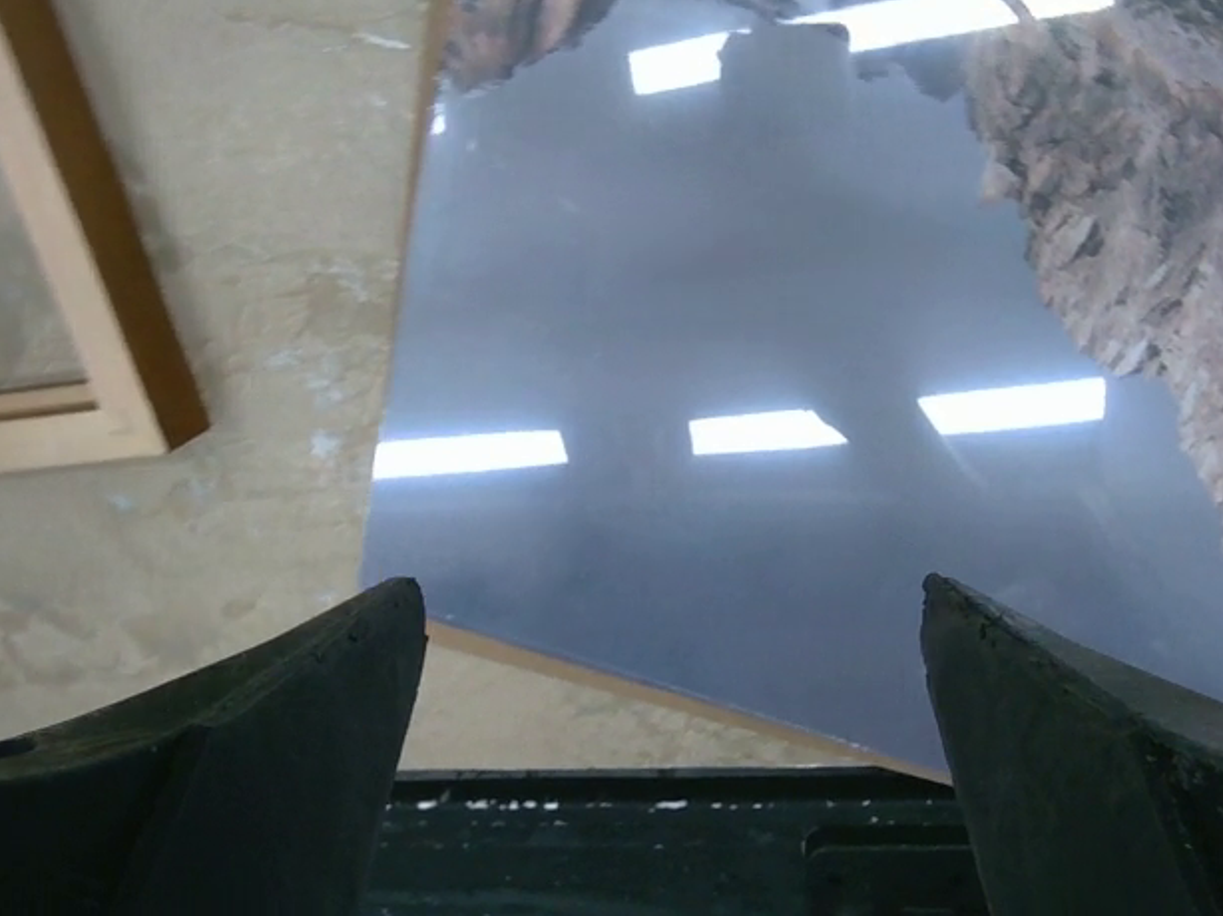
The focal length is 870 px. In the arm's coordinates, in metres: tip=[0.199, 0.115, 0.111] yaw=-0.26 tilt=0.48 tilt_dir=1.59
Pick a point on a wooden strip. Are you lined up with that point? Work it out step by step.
Wooden strip: pixel (58, 164)
Going straight down, the gripper lands at: (720, 432)
Gap right in the image ≈ -0.161 m
Gap up in the image ≈ 0.069 m
Image right, in the arm's axes = (cos(yaw), sin(yaw)) = (cos(-0.26), sin(-0.26)) = (0.966, -0.257)
Image up, in the arm's axes = (-sin(yaw), cos(yaw)) = (0.257, 0.966)
Move = gap right · image right + gap up · image up = -0.161 · (0.966, -0.257) + 0.069 · (0.257, 0.966) = (-0.138, 0.108) m
New position = tip + move = (0.199, 0.115) + (-0.138, 0.108) = (0.061, 0.223) m
Length of the move = √((-0.138)² + 0.108²) = 0.175 m
Lined up (within 0.02 m)? 0.175 ≥ 0.02, so no
